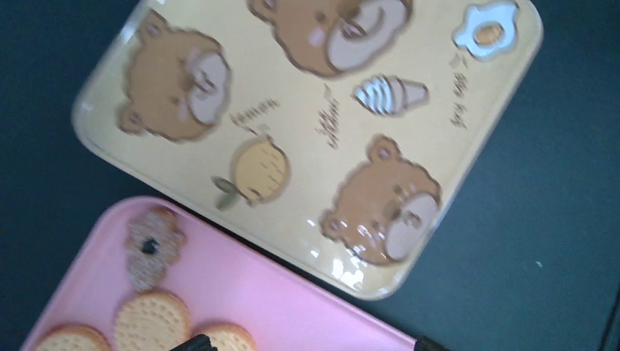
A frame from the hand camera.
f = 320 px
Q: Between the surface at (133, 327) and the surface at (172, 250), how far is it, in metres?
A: Around 0.054 metres.
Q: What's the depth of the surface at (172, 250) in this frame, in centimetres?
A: Roughly 20.8 centimetres.
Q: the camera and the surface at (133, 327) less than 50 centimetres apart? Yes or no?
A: Yes
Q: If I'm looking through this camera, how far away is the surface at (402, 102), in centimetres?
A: Maybe 19.4 centimetres.
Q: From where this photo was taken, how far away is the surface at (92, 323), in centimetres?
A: The surface at (92, 323) sits about 20.9 centimetres away.
